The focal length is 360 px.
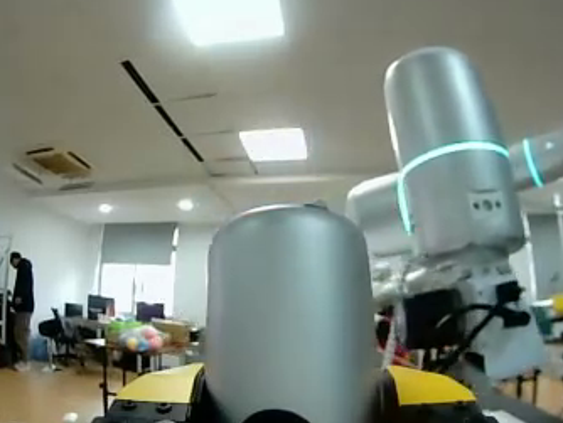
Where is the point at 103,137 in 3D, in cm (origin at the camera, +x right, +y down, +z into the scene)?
(-181.2, -75.3, 326.0)

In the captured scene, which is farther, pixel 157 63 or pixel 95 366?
pixel 95 366

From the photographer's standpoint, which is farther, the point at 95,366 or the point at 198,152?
the point at 95,366

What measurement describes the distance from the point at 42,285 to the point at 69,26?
4.22m

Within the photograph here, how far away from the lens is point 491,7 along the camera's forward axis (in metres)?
1.68

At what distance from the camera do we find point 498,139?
24.8 cm

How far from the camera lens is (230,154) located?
3731 mm

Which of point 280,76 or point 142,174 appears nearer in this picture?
point 280,76

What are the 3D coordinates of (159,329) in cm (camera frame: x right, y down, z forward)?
(-94.0, 89.3, 251.0)

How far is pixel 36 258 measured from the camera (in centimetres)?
445.6

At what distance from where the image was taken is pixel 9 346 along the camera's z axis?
3.45 m

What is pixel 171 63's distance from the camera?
233.3 cm

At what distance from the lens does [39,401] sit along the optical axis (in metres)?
2.31

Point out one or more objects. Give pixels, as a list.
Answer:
- probe (290, 390)

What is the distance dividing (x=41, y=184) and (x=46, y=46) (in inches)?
119.42

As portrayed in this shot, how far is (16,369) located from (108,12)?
4.04 meters

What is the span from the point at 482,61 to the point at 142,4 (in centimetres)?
236.0

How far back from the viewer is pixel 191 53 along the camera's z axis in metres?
2.25
